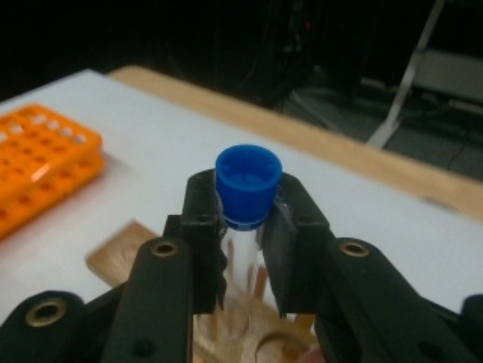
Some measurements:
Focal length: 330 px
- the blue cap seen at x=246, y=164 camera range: 3.4 inches
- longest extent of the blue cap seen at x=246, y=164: 0.9 inches
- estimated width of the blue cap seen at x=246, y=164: 0.6 inches
